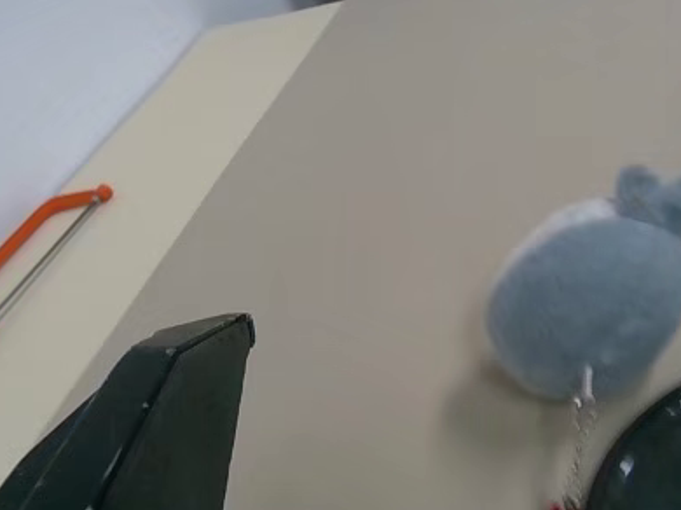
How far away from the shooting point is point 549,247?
0.26 m

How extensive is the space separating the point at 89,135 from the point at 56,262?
0.25 meters

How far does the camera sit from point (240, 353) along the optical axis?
0.339 ft

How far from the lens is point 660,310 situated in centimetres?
25.0

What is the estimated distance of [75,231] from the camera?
2.269 ft

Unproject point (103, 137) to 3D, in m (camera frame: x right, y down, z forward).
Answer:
(-0.279, -0.140, 0.863)

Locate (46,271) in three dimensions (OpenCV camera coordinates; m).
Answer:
(-0.262, 0.016, 0.653)

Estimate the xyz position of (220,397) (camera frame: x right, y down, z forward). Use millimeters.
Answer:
(-15, 19, 92)

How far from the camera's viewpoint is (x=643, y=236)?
0.804 feet

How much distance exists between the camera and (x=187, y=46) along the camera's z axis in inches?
38.35

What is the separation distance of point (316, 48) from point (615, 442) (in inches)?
24.21

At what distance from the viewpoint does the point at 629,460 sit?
0.791 ft

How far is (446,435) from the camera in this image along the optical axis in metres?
0.32

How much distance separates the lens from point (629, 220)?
0.814ft
